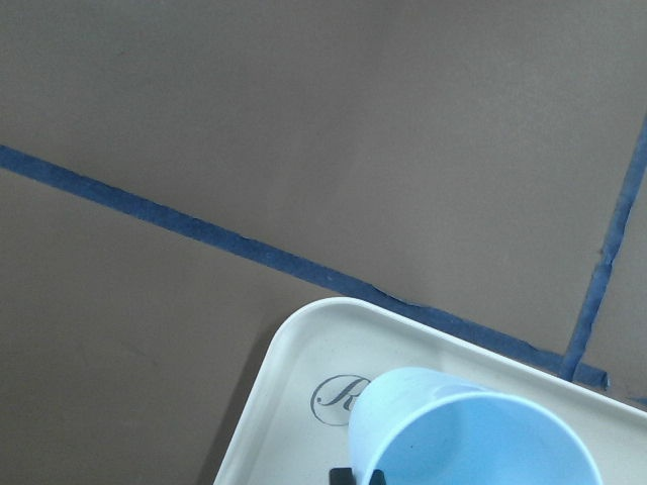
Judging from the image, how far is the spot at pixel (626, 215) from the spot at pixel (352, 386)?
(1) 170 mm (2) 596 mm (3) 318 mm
1
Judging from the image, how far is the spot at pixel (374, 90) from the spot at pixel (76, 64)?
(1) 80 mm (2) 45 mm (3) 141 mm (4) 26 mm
3
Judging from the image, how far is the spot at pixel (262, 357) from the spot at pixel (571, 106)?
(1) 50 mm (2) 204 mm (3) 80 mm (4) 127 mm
2
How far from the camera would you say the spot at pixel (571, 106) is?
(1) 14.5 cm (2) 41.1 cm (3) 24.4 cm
3
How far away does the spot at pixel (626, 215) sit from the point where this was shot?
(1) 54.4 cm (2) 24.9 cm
2
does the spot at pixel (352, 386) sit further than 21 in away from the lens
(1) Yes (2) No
2
